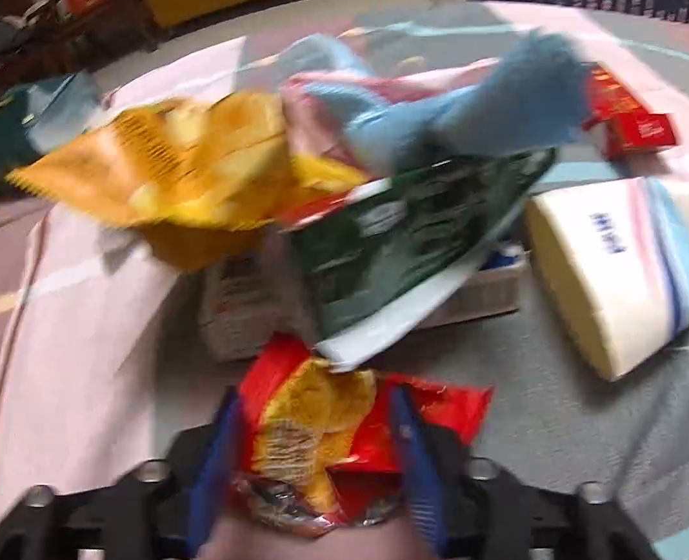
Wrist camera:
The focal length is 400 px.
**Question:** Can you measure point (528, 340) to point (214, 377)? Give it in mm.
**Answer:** approx. 136 millimeters

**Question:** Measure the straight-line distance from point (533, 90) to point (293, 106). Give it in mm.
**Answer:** approx. 128 millimeters

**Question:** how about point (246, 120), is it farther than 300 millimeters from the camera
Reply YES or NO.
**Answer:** NO

